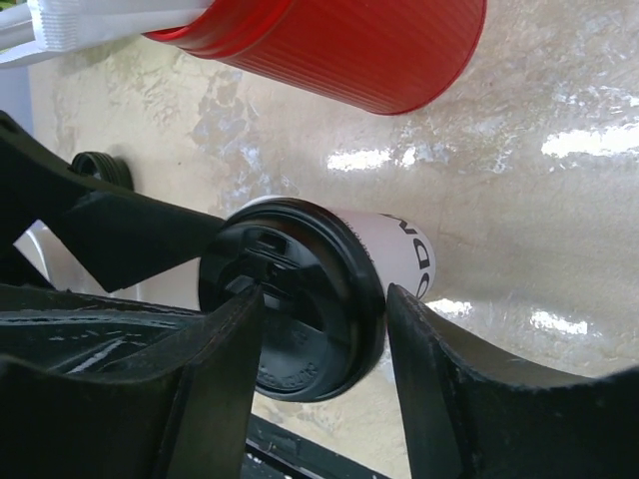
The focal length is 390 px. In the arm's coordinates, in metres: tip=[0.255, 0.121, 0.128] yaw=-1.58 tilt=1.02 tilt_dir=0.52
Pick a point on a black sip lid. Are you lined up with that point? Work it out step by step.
Black sip lid: pixel (287, 244)
Going straight down, the gripper lands at: (323, 292)
Gap right in the image ≈ -0.008 m
Gap up in the image ≈ 0.019 m
Image right, in the arm's axes = (cos(yaw), sin(yaw)) = (cos(-1.58), sin(-1.58)) = (-0.009, -1.000)
Image up, in the arm's axes = (-sin(yaw), cos(yaw)) = (1.000, -0.009)
Move = gap right × image right + gap up × image up = -0.008 × (-0.009, -1.000) + 0.019 × (1.000, -0.009) = (0.019, 0.008) m
Target = tip + move = (0.255, 0.121) + (0.019, 0.008) = (0.274, 0.129) m
Length of the move = √(0.019² + 0.008²) = 0.021 m
Lined up (within 0.02 m)? 0.021 ≥ 0.02, so no
